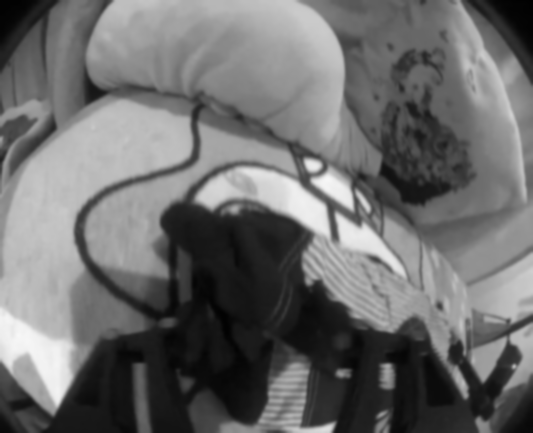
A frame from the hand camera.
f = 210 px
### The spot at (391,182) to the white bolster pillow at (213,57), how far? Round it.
I get 0.29 m.

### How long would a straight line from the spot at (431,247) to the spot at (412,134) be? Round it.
They're about 0.32 m apart.

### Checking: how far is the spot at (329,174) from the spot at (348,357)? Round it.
The distance is about 0.24 m.

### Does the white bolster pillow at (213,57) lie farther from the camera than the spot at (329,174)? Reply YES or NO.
NO

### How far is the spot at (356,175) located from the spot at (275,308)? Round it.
My estimate is 0.26 m.

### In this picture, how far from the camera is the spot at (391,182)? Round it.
Maybe 0.26 m.

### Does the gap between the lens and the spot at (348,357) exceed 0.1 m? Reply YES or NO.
NO

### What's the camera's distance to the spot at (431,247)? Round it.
The depth is 0.36 m.

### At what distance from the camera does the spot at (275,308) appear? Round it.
Roughly 0.10 m.

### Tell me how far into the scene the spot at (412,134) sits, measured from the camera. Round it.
Roughly 0.18 m.

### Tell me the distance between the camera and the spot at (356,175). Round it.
Somewhere near 0.28 m.

